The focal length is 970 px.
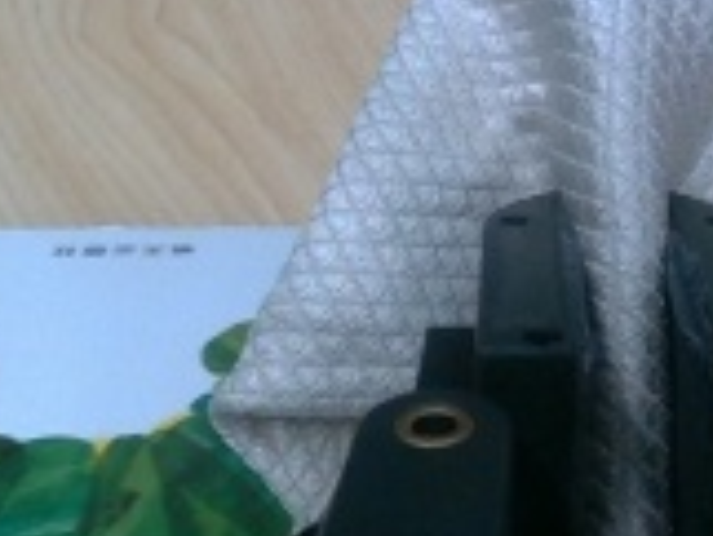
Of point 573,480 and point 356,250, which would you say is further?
point 356,250

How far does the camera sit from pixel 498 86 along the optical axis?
10.0 centimetres

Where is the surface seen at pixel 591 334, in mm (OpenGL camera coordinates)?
(22, -6, -87)

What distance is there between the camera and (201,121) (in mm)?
310

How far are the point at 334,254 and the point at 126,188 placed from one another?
20.4cm

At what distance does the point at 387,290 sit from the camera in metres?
0.103

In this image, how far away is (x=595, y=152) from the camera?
94 mm

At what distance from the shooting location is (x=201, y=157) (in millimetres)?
302

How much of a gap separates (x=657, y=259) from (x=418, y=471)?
0.038m

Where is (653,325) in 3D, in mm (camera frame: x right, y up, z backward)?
(28, -5, -88)

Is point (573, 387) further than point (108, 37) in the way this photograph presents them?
No

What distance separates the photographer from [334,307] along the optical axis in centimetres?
10.3

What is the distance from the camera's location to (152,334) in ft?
0.557

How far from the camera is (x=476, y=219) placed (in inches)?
3.99

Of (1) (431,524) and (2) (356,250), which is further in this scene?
(2) (356,250)

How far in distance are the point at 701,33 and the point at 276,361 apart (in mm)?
57

